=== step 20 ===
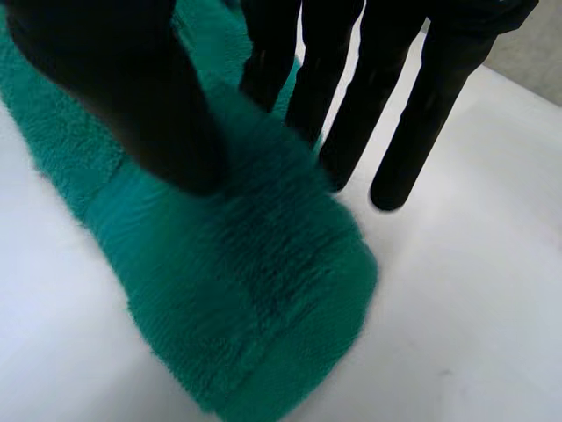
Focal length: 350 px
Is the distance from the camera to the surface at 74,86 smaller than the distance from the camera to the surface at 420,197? Yes.
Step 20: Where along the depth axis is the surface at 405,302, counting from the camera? 19.1 cm.
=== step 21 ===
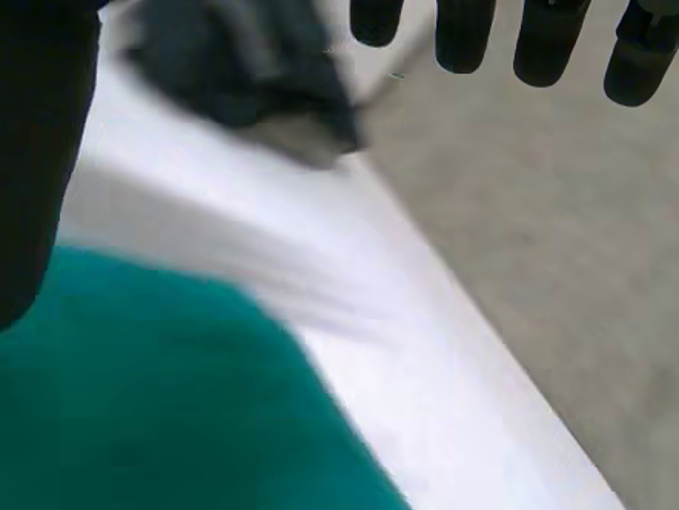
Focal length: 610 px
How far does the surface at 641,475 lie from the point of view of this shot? 59.5 cm.
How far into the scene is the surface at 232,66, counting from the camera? 49.4 cm.
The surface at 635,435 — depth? 61.0 cm.
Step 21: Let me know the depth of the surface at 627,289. 65.9 cm.
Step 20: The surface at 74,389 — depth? 12.3 cm.
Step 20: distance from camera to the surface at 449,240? 23.7 cm.
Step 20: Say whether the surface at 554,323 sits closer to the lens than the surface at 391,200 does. No.
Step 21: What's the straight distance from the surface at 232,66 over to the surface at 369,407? 29.7 cm.
